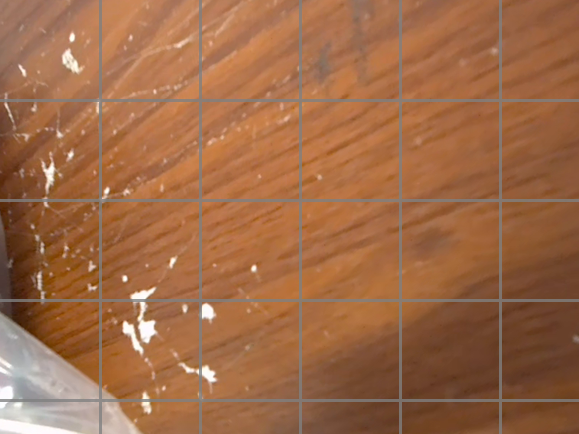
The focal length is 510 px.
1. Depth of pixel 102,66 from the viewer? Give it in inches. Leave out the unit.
7.0
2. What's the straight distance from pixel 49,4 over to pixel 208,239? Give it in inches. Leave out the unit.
4.8
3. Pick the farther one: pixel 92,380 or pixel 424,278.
pixel 92,380
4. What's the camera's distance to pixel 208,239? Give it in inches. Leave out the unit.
5.8
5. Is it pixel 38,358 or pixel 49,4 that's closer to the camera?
pixel 38,358
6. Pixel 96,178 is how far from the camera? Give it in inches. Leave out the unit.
6.8
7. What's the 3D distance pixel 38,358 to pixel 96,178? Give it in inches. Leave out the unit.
2.4
